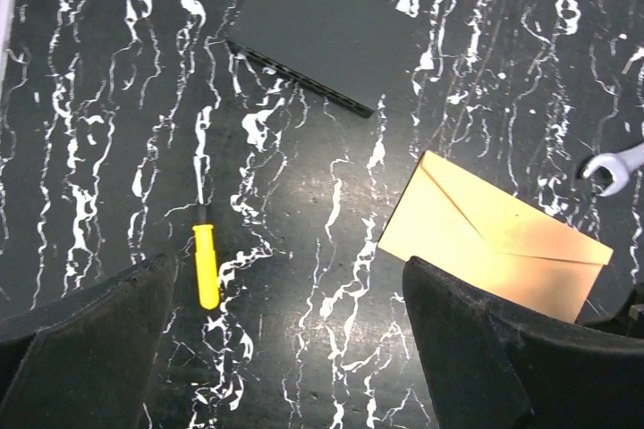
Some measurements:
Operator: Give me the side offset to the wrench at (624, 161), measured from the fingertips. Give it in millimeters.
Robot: 341 millimeters right
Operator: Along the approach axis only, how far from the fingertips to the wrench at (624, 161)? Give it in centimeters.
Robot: 21.2 centimeters
